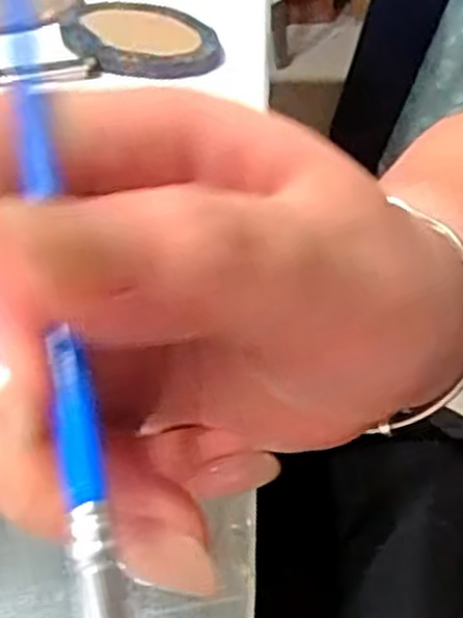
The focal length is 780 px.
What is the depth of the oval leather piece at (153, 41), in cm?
60.4
